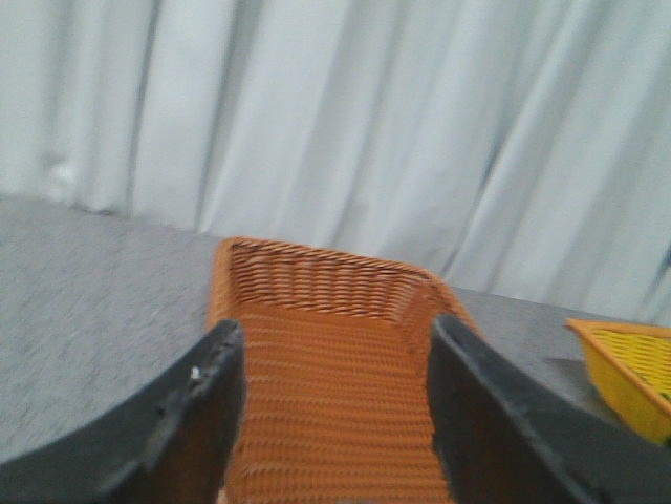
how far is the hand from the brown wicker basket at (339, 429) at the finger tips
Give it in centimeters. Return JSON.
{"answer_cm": 29.3}
